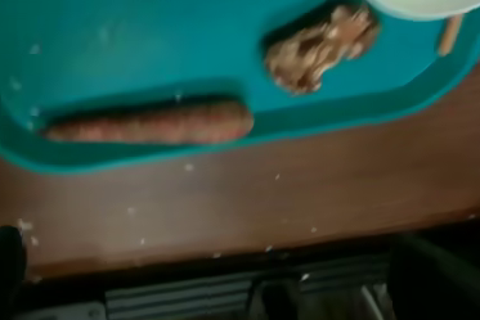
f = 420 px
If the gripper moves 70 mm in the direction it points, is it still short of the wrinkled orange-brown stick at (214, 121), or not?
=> yes
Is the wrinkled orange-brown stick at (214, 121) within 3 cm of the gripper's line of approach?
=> no
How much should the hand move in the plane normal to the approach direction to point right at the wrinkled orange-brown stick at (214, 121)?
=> right 4 mm / down 43 mm
